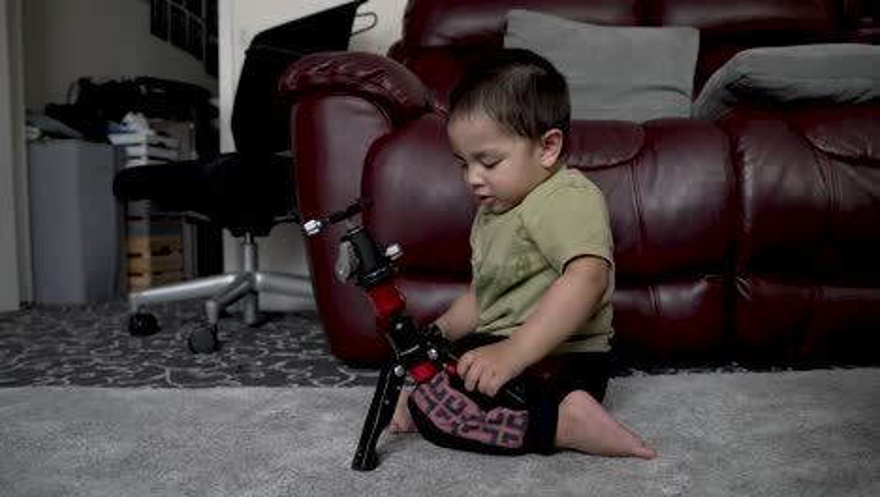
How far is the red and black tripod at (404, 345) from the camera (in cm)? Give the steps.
Edge pixels: (323, 216), (374, 468)
Physical span ~ 29.2 cm
Span in the image = sqrt((374 - 323)**2 + (468 - 216)**2) = 257 px
Focal length ~ 650 px
Distance = focal length * physical span / span in the image = 650 * 29.2 / 257 = 73.9 cm
